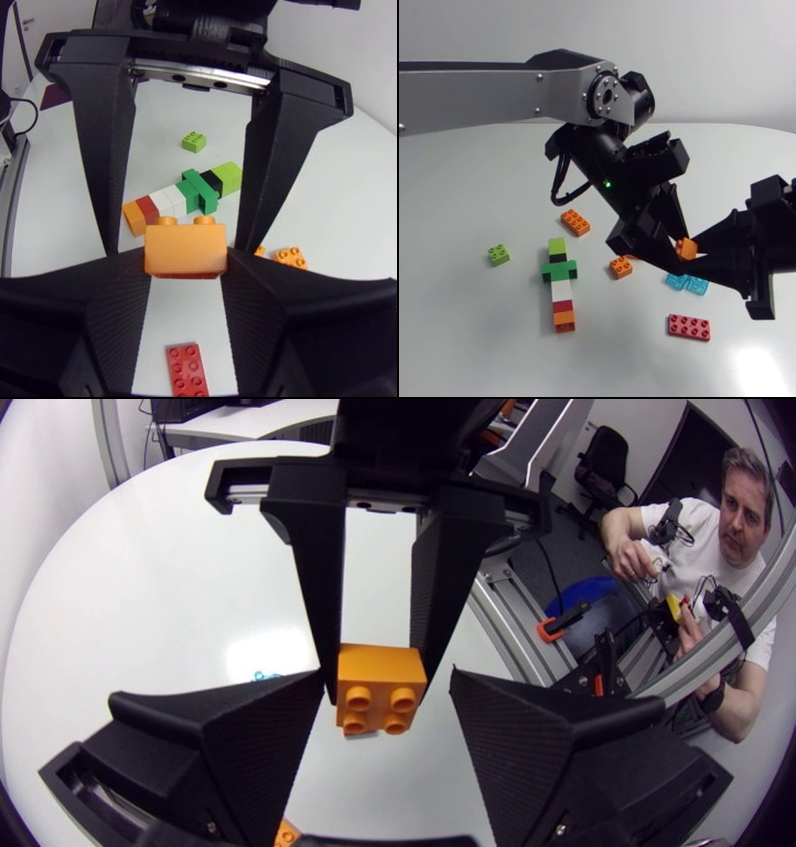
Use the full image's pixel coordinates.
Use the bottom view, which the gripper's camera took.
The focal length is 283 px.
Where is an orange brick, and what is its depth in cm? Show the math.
Pixel: (378, 688)
Edges: (336, 688), (423, 694)
Apparent size = sqrt((423 - 336)^2 + (694 - 688)^2) = 87 px
Physical size: about 3.1 cm
Distance = focal length * physical size / apparent size = 283 * 3.1 / 87 = 10.1 cm
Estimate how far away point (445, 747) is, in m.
0.253
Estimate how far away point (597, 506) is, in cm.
206.4
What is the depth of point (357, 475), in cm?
10.2
